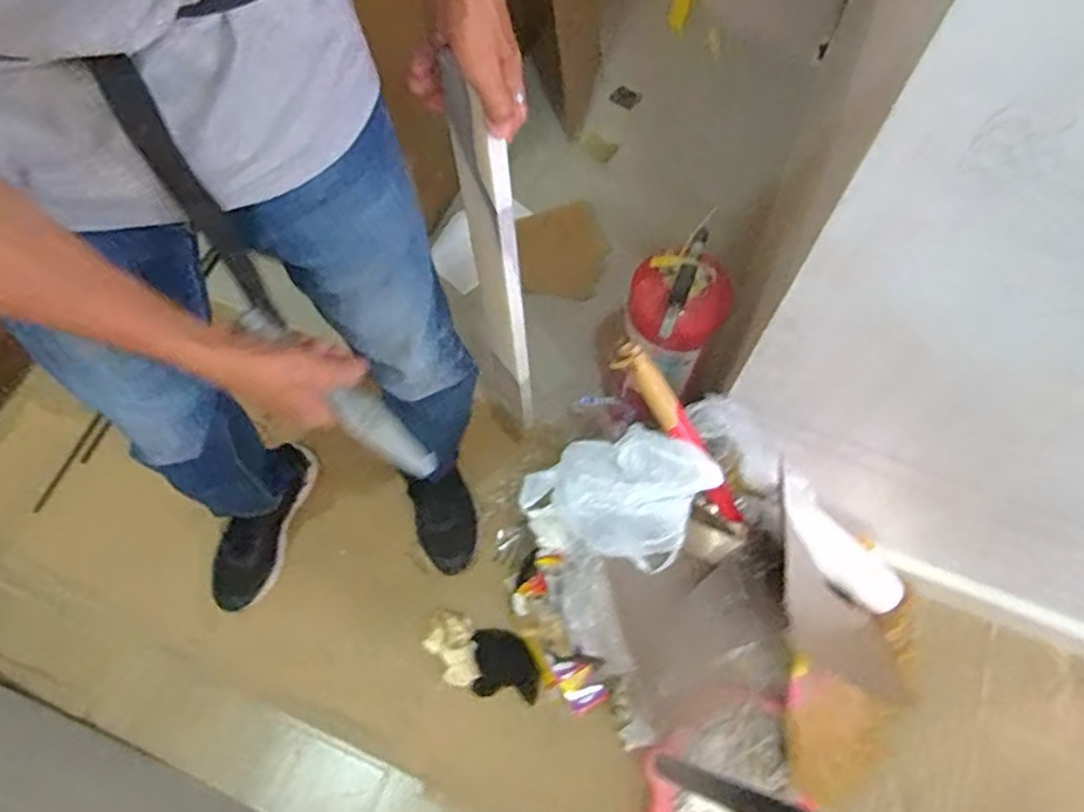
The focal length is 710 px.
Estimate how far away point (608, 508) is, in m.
0.78
